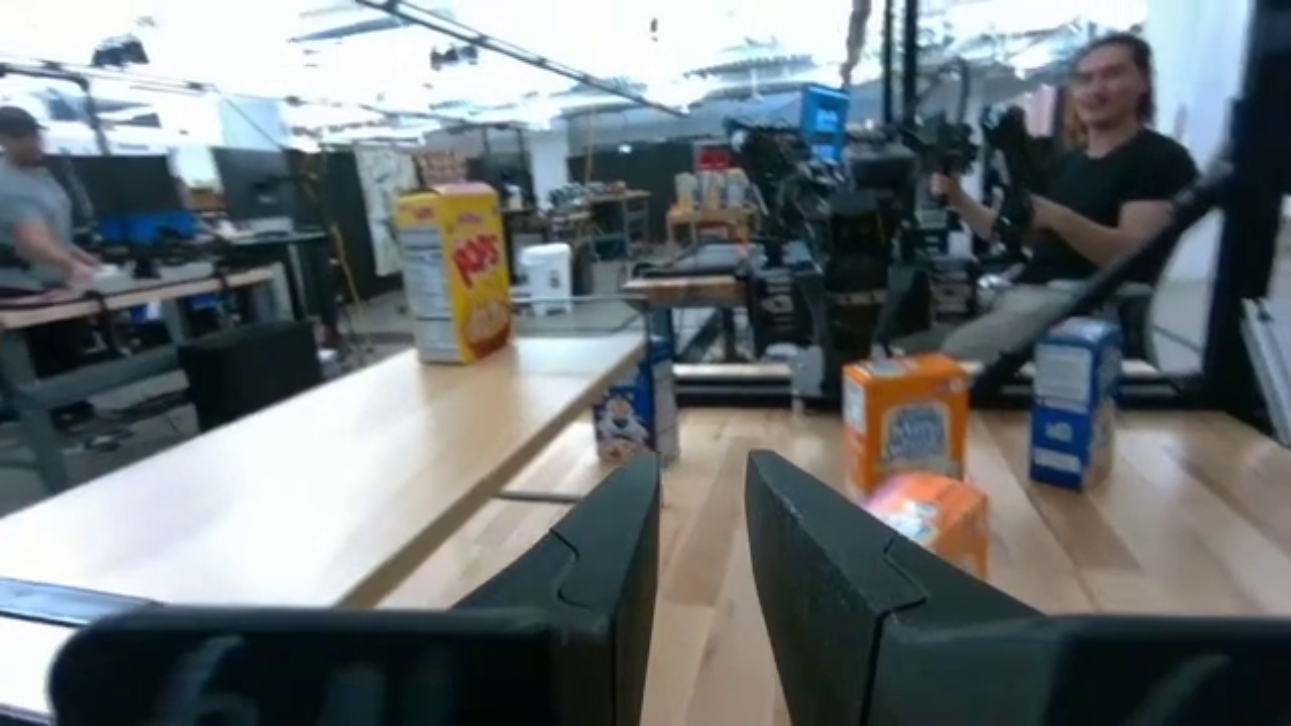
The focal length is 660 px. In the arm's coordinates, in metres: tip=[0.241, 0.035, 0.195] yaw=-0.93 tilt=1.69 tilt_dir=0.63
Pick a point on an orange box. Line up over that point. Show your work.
Orange box: pixel (924, 505)
Going straight down, the gripper lands: below the image
Error right in the image ≈ 0.097 m
Error up in the image ≈ 0.150 m
Image right, in the arm's axes = (cos(yaw), sin(yaw)) = (cos(-0.93), sin(-0.93)) = (0.598, -0.802)
Image up, in the arm's axes = (-sin(yaw), cos(yaw)) = (0.802, 0.598)
Move = error right × image right + error up × image up = 0.097 × (0.598, -0.802) + 0.150 × (0.802, 0.598) = (0.178, 0.012) m
Goal = tip + move = (0.241, 0.035) + (0.178, 0.012) = (0.419, 0.047) m
Distance to move = √(0.178² + 0.012²) = 0.178 m
Lined up before moving (within 0.02 m)? 0.178 ≥ 0.02, so no
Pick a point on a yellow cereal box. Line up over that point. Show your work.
Yellow cereal box: pixel (446, 218)
Going straight down, the gripper lands: below the image
Error right in the image ≈ -0.148 m
Error up in the image ≈ 0.359 m
Image right, in the arm's axes = (cos(yaw), sin(yaw)) = (cos(-0.93), sin(-0.93)) = (0.598, -0.802)
Image up, in the arm's axes = (-sin(yaw), cos(yaw)) = (0.802, 0.598)
Move = error right × image right + error up × image up = -0.148 × (0.598, -0.802) + 0.359 × (0.802, 0.598) = (0.199, 0.333) m
Goal = tip + move = (0.241, 0.035) + (0.199, 0.333) = (0.440, 0.368) m
Distance to move = √(0.199² + 0.333²) = 0.388 m
Lined up before moving (within 0.02 m)? 0.388 ≥ 0.02, so no
